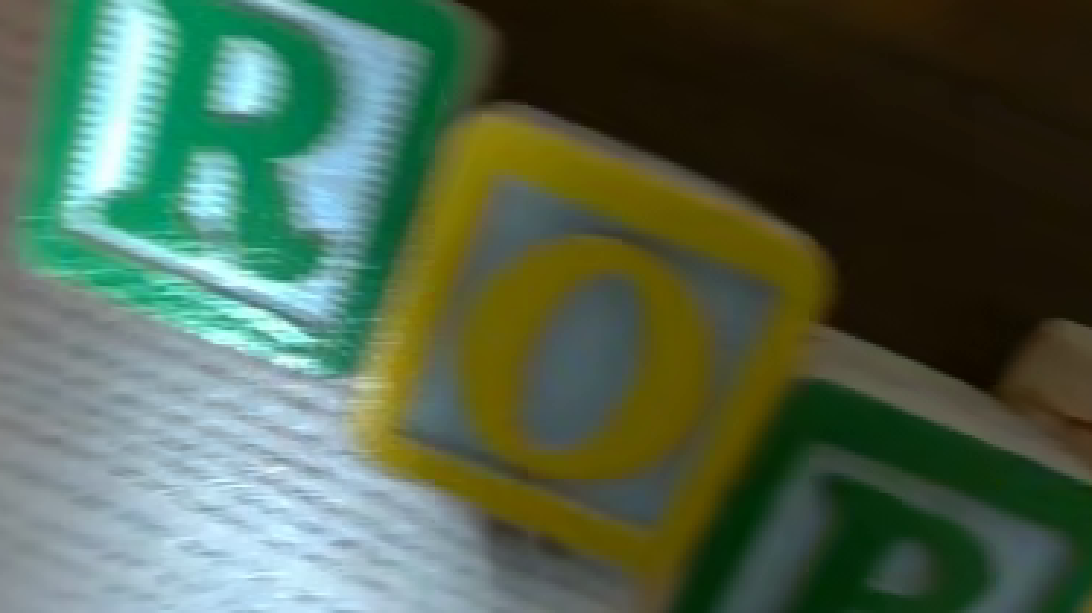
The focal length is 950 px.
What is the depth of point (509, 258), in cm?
7.2
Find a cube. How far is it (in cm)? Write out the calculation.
Location: (264, 77)
Endpoints: (50, 71), (413, 199)
Size in pixels = sqrt((413 - 50)^2 + (199 - 71)^2) = 385 px
Actual size ≈ 3.0 cm
Depth = focal length * actual size / size in pixels = 950 * 3.0 / 385 = 7.4 cm
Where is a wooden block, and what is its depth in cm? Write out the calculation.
Location: (605, 299)
Endpoints: (409, 265), (762, 419)
Size in pixels = sqrt((762 - 409)^2 + (419 - 265)^2) = 385 px
Actual size ≈ 3.0 cm
Depth = focal length * actual size / size in pixels = 950 * 3.0 / 385 = 7.4 cm
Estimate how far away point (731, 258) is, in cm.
7.0
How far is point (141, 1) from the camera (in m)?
0.070
